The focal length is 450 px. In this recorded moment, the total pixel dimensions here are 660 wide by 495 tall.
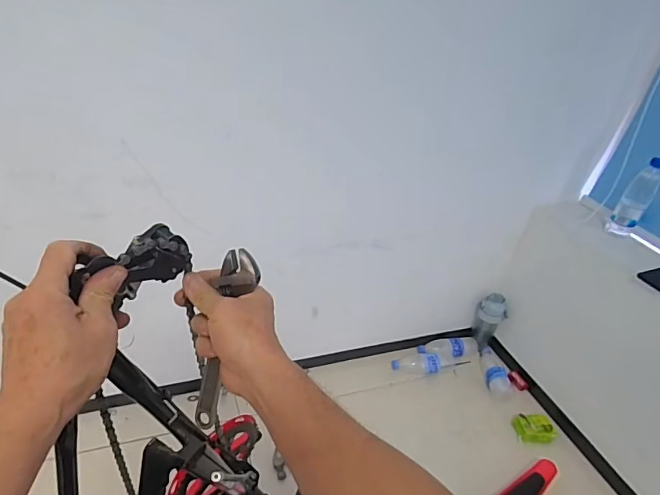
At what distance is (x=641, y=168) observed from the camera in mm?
1231

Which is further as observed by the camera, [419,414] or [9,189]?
[419,414]

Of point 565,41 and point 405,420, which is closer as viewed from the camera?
point 565,41

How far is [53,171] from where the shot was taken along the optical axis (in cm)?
88.5

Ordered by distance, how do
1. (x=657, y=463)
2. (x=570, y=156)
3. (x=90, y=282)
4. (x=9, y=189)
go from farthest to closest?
(x=570, y=156) → (x=657, y=463) → (x=9, y=189) → (x=90, y=282)

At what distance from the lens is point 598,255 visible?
127.9cm

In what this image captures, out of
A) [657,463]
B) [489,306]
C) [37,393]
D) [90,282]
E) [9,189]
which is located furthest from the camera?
[489,306]

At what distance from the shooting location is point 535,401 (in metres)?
1.537

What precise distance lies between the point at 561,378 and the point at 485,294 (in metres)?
0.334

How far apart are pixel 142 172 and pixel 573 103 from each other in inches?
47.13

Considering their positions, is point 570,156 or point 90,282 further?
point 570,156

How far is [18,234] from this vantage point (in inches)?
35.97

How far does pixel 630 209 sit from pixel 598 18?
499 mm

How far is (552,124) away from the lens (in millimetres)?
1402

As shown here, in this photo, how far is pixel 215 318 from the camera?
41.3 cm

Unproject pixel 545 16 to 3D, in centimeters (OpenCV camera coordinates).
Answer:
(59.4, -64.2, 131.1)

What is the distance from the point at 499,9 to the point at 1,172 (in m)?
1.352

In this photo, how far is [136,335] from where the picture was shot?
47.04 inches

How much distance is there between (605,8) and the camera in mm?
1201

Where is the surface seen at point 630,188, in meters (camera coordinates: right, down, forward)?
(0.784, -0.153, 1.255)

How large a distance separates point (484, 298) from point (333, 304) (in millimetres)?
539

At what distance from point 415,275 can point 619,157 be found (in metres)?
0.656

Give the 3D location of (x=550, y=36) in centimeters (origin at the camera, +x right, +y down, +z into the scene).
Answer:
(61.2, -59.1, 132.2)
